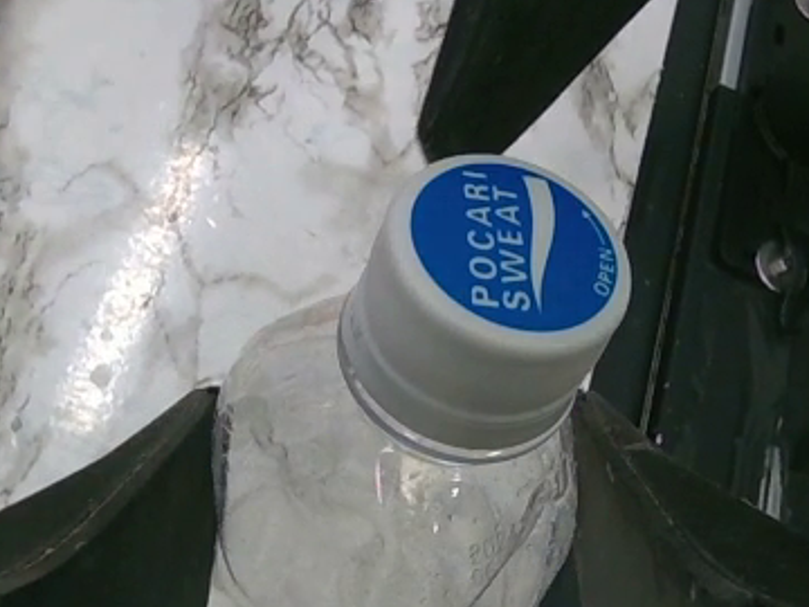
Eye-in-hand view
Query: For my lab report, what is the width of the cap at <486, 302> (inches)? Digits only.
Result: 1.1
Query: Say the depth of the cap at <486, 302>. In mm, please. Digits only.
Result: 93
